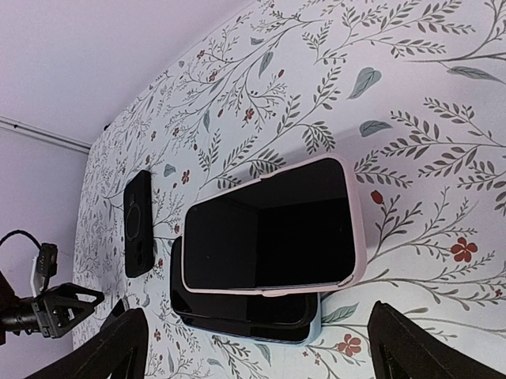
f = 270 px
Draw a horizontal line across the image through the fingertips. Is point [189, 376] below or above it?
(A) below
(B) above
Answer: A
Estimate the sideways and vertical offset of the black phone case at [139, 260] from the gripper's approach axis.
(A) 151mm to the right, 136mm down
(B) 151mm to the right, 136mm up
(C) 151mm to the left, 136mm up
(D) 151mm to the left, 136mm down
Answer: D
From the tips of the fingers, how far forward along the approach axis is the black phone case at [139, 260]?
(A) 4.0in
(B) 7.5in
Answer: B
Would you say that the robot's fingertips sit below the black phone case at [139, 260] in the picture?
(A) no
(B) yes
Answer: B
